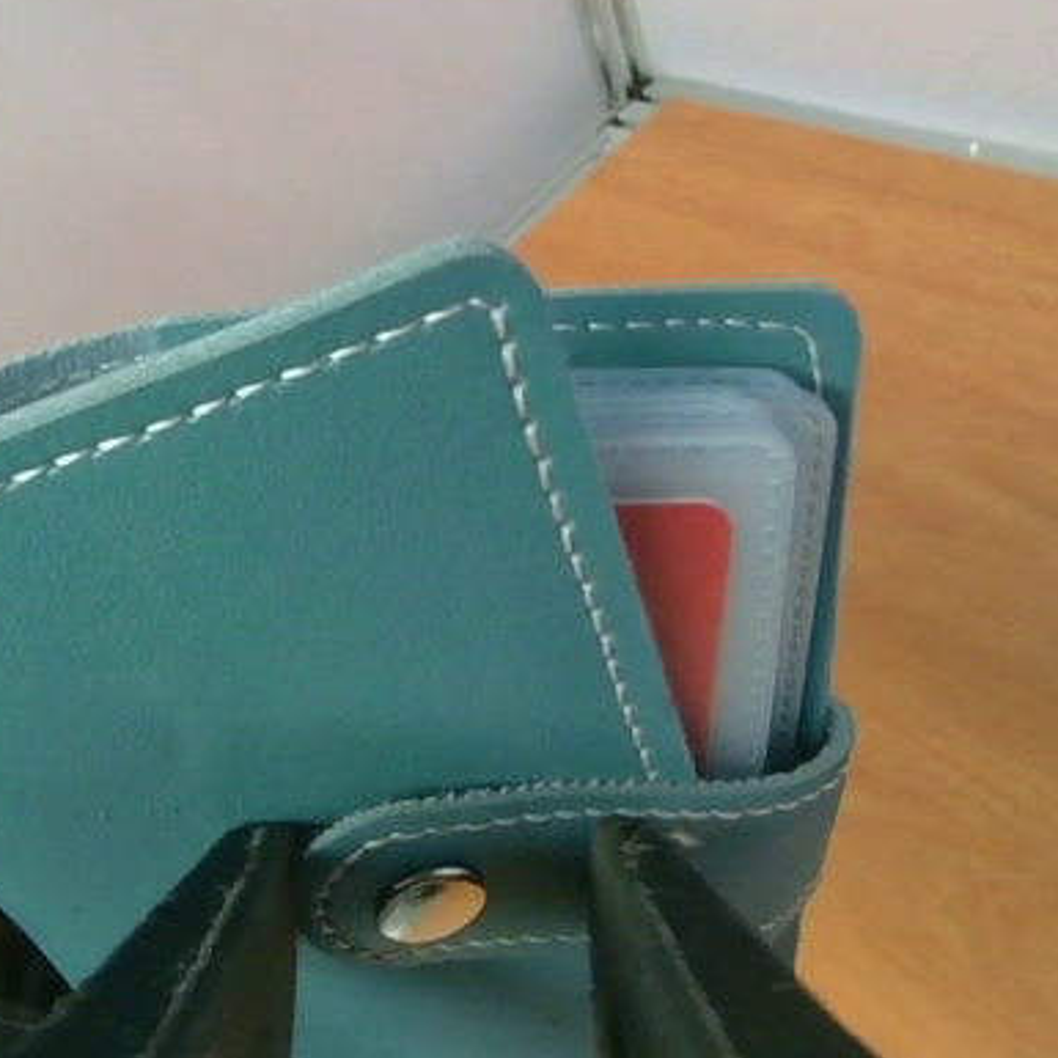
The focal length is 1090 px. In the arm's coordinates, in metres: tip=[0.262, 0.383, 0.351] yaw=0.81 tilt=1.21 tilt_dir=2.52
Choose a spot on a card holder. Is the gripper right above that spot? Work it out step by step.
Card holder: pixel (171, 583)
Spot straight below the gripper: (441, 883)
Gap right in the image: about -0.007 m
Gap up in the image: about 0.009 m
Image right, in the arm's axes = (cos(yaw), sin(yaw)) = (cos(0.81), sin(0.81)) = (0.689, 0.724)
Image up, in the arm's axes = (-sin(yaw), cos(yaw)) = (-0.724, 0.689)
Move = gap right * image right + gap up * image up = -0.007 * (0.689, 0.724) + 0.009 * (-0.724, 0.689) = (-0.011, 0.001) m
Target = tip + move = (0.262, 0.383) + (-0.011, 0.001) = (0.251, 0.384) m
Distance to move = sqrt((-0.011)^2 + 0.001^2) = 0.011 m
Lined up (within 0.02 m)? 0.011 < 0.02, so yes
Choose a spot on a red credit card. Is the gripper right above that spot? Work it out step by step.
Red credit card: pixel (677, 537)
Spot straight below the gripper: (441, 883)
Gap right in the image: about 0.027 m
Gap up in the image: about 0.015 m
Image right, in the arm's axes = (cos(yaw), sin(yaw)) = (cos(0.81), sin(0.81)) = (0.689, 0.724)
Image up, in the arm's axes = (-sin(yaw), cos(yaw)) = (-0.724, 0.689)
Move = gap right * image right + gap up * image up = 0.027 * (0.689, 0.724) + 0.015 * (-0.724, 0.689) = (0.008, 0.030) m
Target = tip + move = (0.262, 0.383) + (0.008, 0.030) = (0.270, 0.413) m
Distance to move = sqrt(0.008^2 + 0.030^2) = 0.031 m
Lined up (within 0.02 m)? 0.031 >= 0.02, so no
